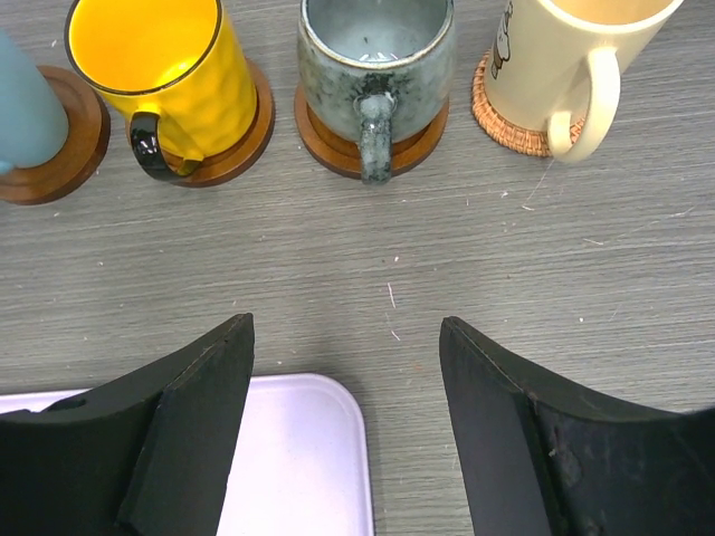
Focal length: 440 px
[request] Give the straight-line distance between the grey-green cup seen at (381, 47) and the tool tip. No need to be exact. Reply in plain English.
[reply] Straight-line range from the fingertips to the grey-green cup seen at (381, 47): 23 cm.
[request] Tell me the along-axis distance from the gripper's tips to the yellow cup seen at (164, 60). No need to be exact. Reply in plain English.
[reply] Measured along the approach axis, the fingertips are short of the yellow cup seen at (164, 60) by 23 cm.
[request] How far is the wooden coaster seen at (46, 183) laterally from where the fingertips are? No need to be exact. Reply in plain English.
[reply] The lateral shift required before the jaws line up with the wooden coaster seen at (46, 183) is 22 cm left.
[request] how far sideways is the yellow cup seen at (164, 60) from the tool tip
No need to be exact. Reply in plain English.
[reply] The TCP must translate sideways to align with the yellow cup seen at (164, 60), by 13 cm left.
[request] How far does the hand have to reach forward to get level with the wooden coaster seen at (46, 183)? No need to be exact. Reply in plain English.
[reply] Along the gripper's pointing direction, the wooden coaster seen at (46, 183) lies ahead of the fingertips by 17 cm.
